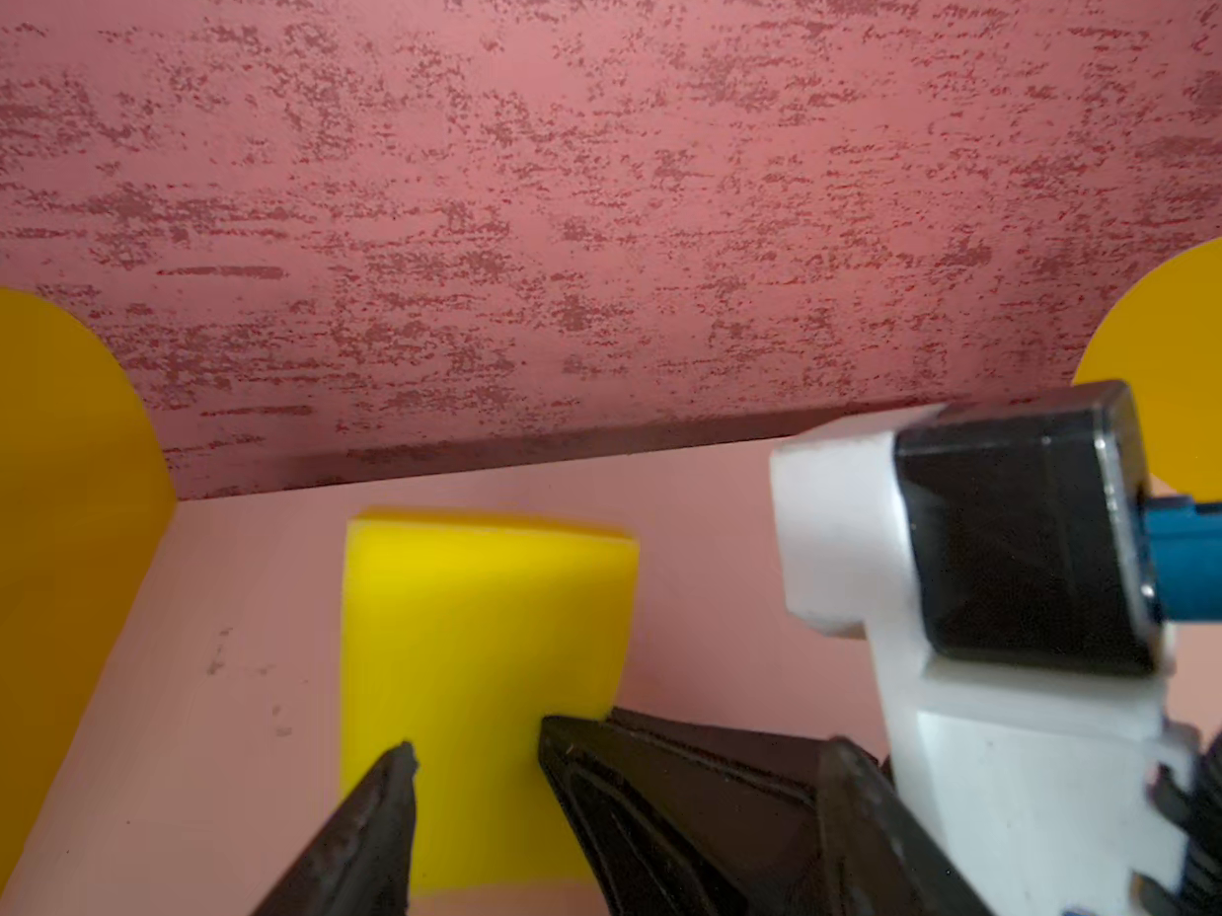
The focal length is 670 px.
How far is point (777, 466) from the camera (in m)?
0.10
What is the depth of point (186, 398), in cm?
40.8
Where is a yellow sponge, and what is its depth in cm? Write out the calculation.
Pixel: (482, 605)
Edges: (468, 885), (494, 515)
Apparent size = √((494 − 468)² + (885 − 515)²) = 371 px
Real size ≈ 8.9 cm
Depth = focal length × real size / apparent size = 670 × 8.9 / 371 = 16.1 cm
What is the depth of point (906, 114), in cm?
41.2
